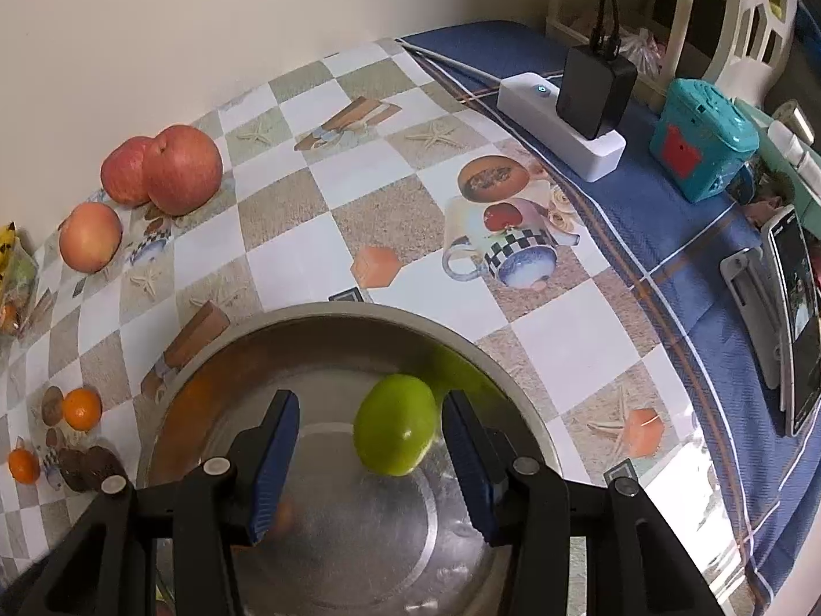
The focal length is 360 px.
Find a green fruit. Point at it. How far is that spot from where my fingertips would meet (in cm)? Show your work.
Where the fingertips would meet: pixel (370, 405), depth ≈ 12.9 cm
Green fruit: pixel (396, 417), depth ≈ 15.1 cm
Forward = object depth - fingertip depth = 15.1 - 12.9 = 2.2 cm
Right of the fingertips ≈ 1.2 cm
Down from the fingertips ≈ 1.2 cm
Total distance = √(forward² + right² + down²) = √(2.2² + 1.2² + 1.2²) = 2.8 cm
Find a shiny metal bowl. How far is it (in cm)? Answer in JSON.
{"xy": [367, 567], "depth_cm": 15.3}
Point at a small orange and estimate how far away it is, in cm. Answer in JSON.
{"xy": [80, 405], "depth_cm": 19.9}
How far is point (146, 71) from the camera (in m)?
0.267
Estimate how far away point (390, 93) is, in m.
0.294
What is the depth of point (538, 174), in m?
0.213
